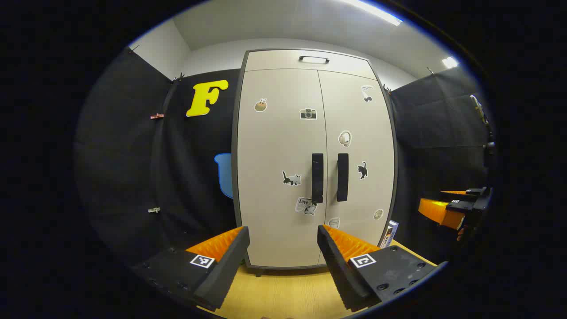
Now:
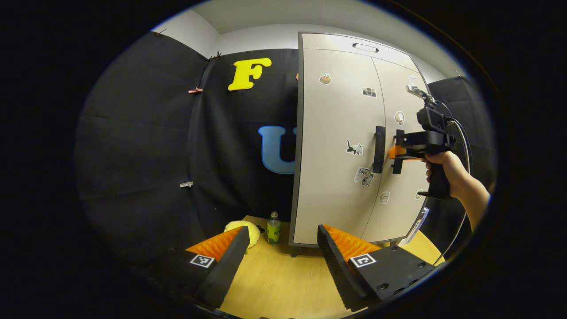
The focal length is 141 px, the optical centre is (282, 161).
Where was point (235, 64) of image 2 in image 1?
[195, 87]
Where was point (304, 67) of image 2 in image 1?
[242, 93]
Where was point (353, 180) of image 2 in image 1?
[294, 210]
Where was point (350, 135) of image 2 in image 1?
[287, 165]
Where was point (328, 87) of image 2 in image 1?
[263, 114]
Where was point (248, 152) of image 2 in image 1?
[206, 178]
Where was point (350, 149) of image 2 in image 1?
[286, 180]
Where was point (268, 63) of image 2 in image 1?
[225, 85]
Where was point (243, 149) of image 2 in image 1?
[201, 176]
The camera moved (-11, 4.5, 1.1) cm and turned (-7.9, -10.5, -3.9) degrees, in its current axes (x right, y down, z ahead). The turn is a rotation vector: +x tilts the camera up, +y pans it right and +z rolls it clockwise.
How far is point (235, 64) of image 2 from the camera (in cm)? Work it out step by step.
Match in image 1: (195, 87)
Lens distortion: too large to triangulate
Estimated depth ~ 73.4 cm
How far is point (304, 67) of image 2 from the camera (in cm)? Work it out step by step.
Match in image 1: (242, 93)
Lens distortion: too large to triangulate
Estimated depth ~ 35.2 cm
